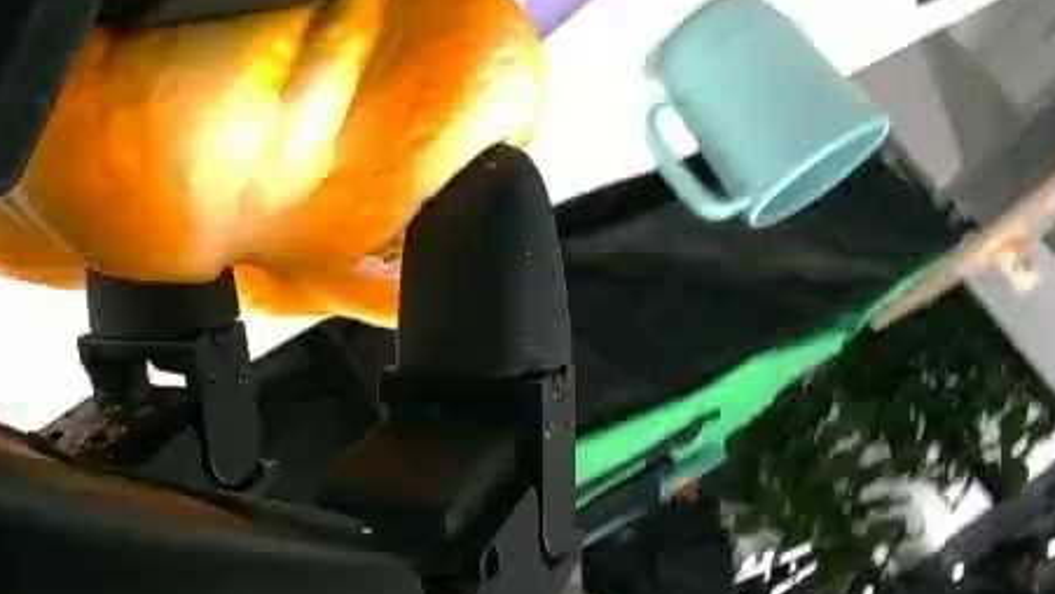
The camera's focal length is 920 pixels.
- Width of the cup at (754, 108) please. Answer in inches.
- ~4.4 inches
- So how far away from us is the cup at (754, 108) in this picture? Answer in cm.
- ~42.1 centimetres
